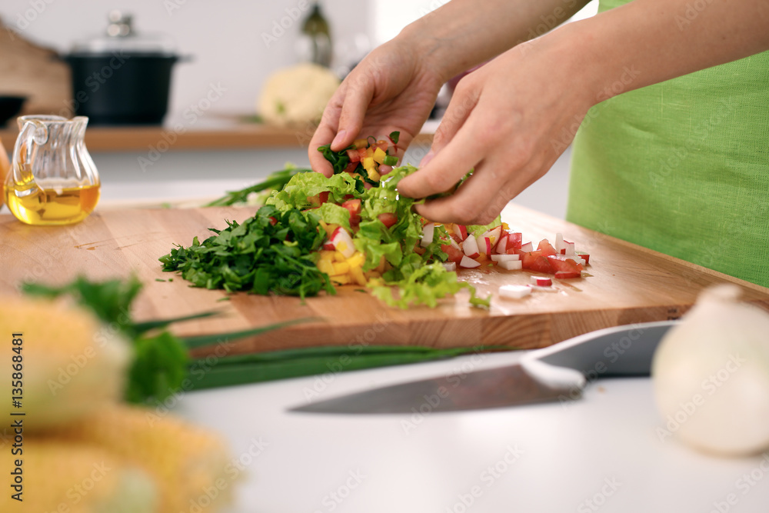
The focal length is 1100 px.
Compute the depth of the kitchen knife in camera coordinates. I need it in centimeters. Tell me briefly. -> Roughly 75 cm from the viewpoint.
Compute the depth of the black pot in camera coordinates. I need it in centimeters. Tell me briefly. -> Roughly 200 cm from the viewpoint.
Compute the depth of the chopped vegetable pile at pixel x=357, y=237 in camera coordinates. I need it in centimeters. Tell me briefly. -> Roughly 97 cm from the viewpoint.
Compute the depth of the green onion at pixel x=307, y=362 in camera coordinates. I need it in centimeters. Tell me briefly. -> Roughly 79 cm from the viewpoint.
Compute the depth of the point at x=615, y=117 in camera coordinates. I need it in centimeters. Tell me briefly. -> Roughly 125 cm from the viewpoint.
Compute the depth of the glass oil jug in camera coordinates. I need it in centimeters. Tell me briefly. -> Roughly 114 cm from the viewpoint.
